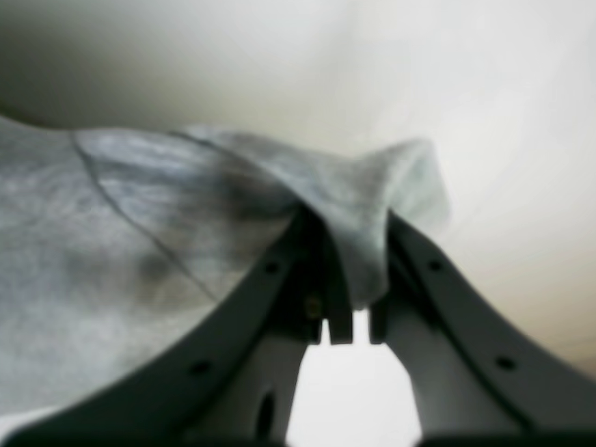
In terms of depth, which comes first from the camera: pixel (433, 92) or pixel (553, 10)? pixel (553, 10)
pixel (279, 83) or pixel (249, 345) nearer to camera pixel (249, 345)
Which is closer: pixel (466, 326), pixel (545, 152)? pixel (466, 326)
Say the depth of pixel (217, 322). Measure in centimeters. 7 cm
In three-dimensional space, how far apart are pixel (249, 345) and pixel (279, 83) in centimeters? 43 cm
